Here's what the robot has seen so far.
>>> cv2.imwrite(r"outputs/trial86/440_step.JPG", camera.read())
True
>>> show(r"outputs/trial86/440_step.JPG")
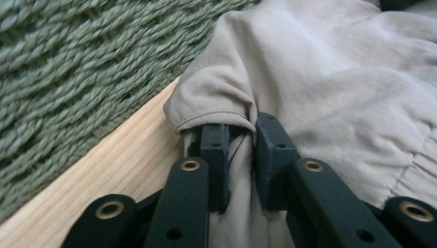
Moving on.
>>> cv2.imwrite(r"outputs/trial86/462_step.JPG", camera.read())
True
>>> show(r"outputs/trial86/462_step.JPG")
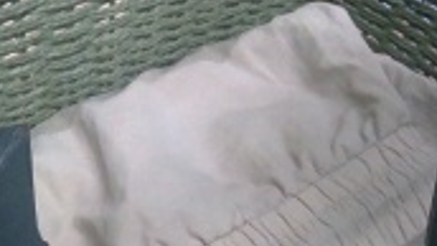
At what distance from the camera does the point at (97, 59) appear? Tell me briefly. Around 30.4 cm.
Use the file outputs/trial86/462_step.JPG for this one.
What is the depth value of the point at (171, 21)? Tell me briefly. Estimated at 33.0 cm.
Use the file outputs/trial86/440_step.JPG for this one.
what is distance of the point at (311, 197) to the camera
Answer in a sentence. The camera is 6.0 cm from the point at (311, 197).
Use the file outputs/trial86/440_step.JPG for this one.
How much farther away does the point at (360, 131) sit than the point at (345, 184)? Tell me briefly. 3.4 cm farther.
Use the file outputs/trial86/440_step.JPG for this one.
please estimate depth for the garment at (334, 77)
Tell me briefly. About 11.7 cm.
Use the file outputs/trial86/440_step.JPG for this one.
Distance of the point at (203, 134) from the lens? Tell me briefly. Looks like 8.9 cm.
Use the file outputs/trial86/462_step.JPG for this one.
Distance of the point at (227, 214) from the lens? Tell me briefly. Roughly 24.4 cm.
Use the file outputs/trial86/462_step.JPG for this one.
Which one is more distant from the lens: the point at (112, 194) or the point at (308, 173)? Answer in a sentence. The point at (308, 173), it's more distant.
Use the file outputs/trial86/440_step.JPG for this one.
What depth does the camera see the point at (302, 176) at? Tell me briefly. Roughly 6.8 cm.
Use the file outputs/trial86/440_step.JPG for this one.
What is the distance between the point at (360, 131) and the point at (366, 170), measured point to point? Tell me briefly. 1.7 cm
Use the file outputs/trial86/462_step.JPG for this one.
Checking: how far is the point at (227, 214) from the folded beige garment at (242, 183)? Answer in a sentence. It's about 3.5 cm.
